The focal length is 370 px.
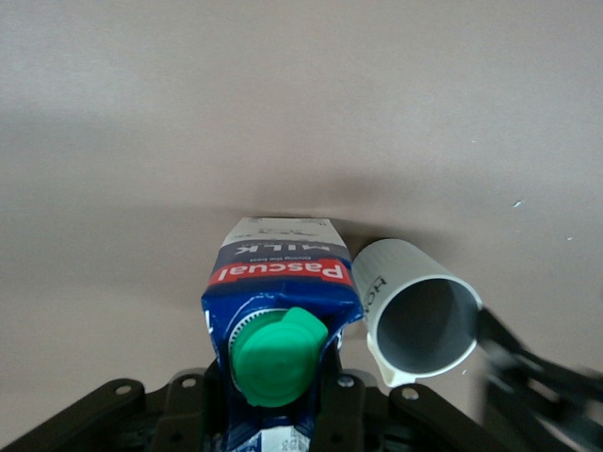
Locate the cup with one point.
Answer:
[419,315]

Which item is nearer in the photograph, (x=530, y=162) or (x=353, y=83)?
(x=353, y=83)

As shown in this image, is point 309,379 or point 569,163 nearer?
point 309,379

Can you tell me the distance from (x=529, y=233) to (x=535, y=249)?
0.062 feet

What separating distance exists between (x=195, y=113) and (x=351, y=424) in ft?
0.87

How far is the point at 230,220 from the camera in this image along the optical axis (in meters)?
0.32

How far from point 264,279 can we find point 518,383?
7.15 inches

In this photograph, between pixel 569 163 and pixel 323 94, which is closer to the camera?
pixel 323 94

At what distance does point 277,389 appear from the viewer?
12.3 centimetres

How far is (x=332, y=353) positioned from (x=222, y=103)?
227mm

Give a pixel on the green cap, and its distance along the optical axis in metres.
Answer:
(277, 356), 0.122 metres

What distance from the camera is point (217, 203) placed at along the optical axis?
313 millimetres

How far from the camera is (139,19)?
0.27 meters

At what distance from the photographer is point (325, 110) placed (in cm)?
30.0

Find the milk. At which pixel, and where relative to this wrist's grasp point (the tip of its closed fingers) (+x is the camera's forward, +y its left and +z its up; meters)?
(283, 282), offset (-0.029, -0.002, 0.043)

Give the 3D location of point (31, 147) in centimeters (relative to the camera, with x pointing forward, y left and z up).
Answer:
(28.6, 21.6, 6.6)

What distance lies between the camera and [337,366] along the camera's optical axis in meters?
0.13

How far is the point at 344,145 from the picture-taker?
309 millimetres

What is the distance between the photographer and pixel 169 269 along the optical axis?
0.32m

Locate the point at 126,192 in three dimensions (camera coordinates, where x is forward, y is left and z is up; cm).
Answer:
(30.3, 14.8, 3.1)
